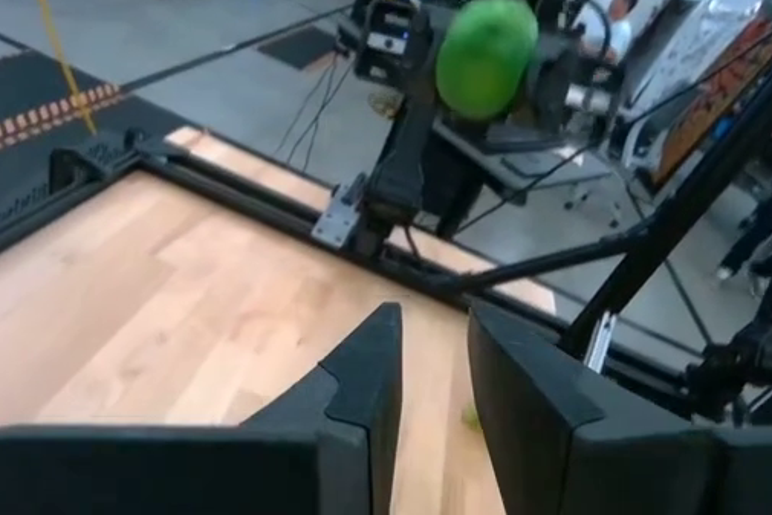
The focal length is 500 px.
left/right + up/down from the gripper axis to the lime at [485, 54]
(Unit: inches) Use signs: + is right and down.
[1.4, -2.4]
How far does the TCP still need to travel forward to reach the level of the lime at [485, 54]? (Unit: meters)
0.163
